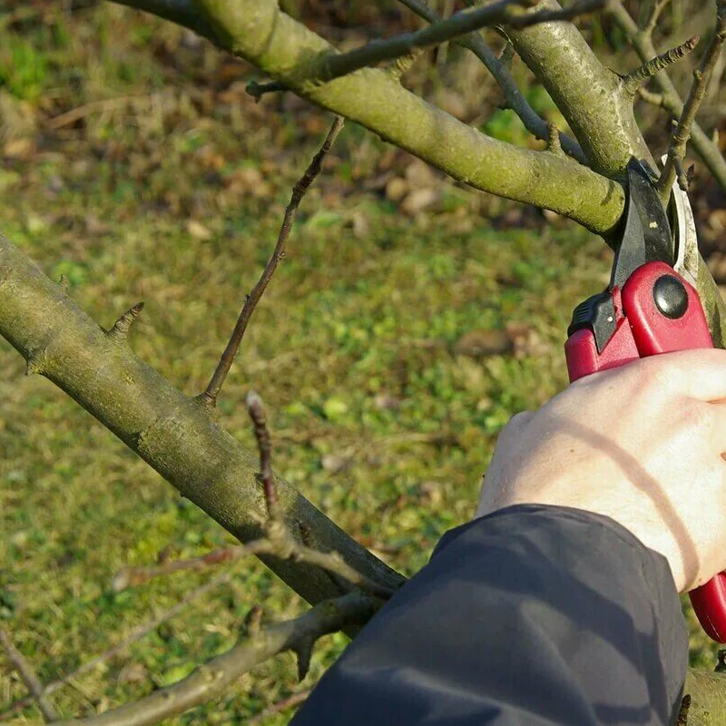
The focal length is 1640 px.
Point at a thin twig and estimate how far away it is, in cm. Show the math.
Pixel: (269, 267)
Edges: (208, 401), (338, 116)
Apparent size = sqrt((338 - 208)**2 + (401 - 116)**2) = 313 px
Actual size ~ 12.7 cm
Depth = focal length * actual size / apparent size = 1640 * 12.7 / 313 = 66.5 cm
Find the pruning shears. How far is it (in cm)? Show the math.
Pixel: (652, 329)
Edges: (630, 163), (715, 640)
Apparent size = sqrt((715 - 630)**2 + (640 - 163)**2) = 485 px
Actual size ~ 19.7 cm
Depth = focal length * actual size / apparent size = 1640 * 19.7 / 485 = 66.6 cm
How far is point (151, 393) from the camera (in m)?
0.639
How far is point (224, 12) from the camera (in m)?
0.495
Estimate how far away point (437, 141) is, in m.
0.572
